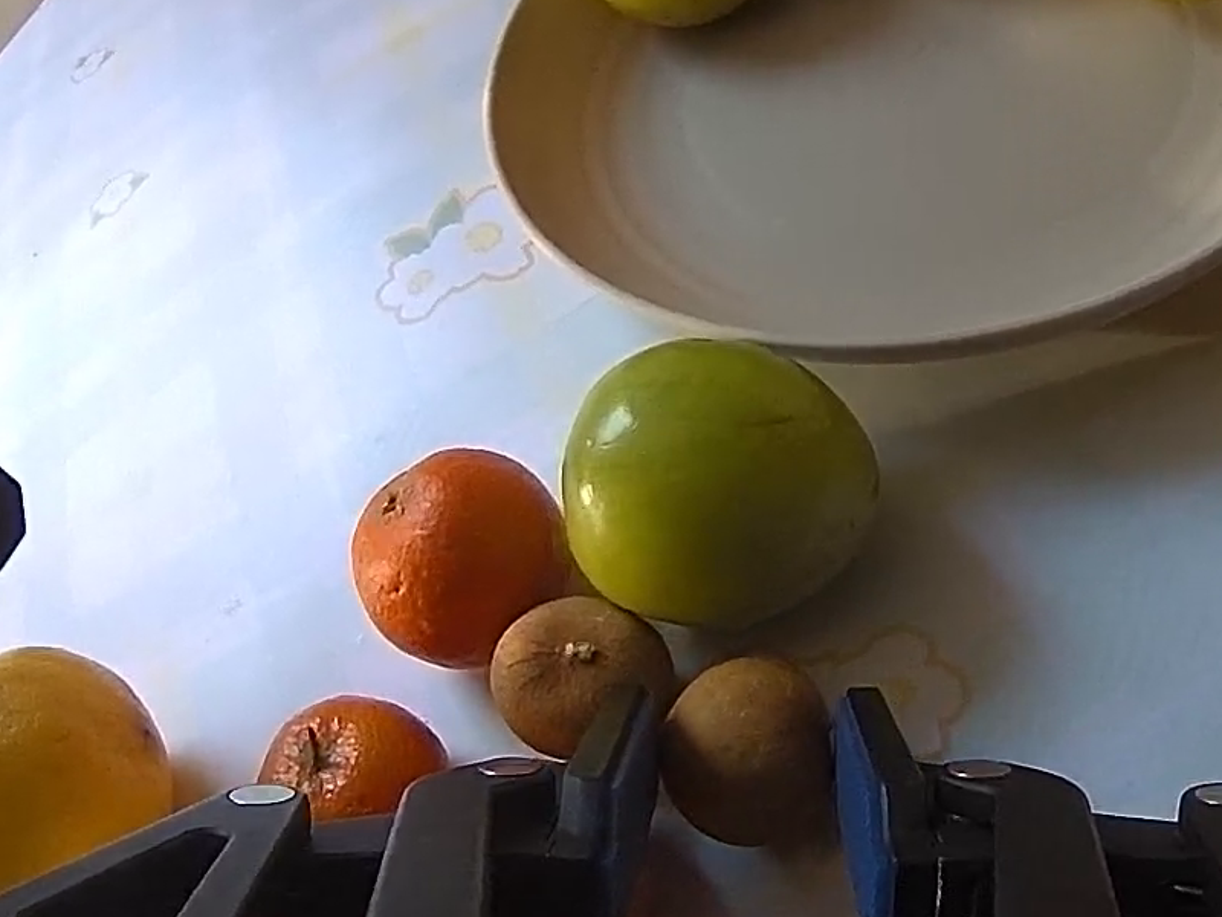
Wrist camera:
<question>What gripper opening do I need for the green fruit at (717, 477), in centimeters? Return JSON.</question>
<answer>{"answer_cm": 4.8}</answer>
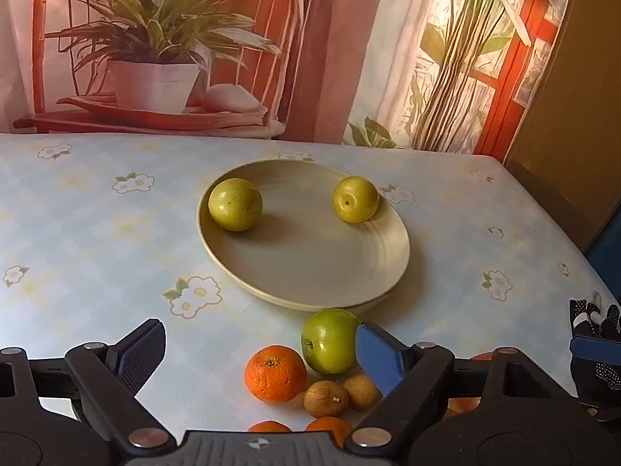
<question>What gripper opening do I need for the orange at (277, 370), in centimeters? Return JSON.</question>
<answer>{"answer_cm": 3.8}</answer>
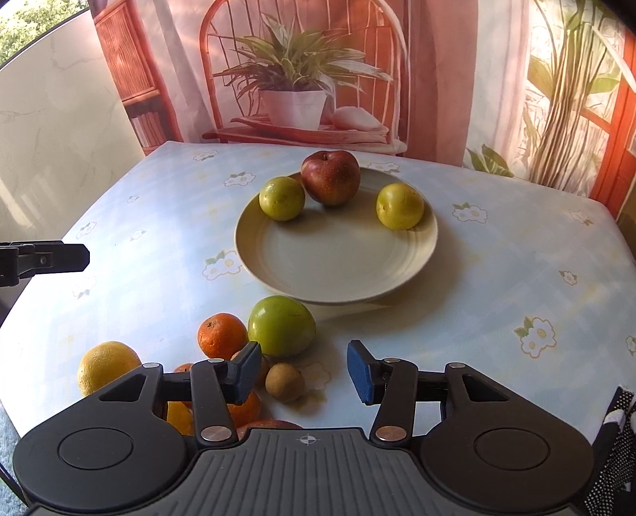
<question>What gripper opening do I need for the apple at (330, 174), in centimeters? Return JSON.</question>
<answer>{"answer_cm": 6.1}</answer>
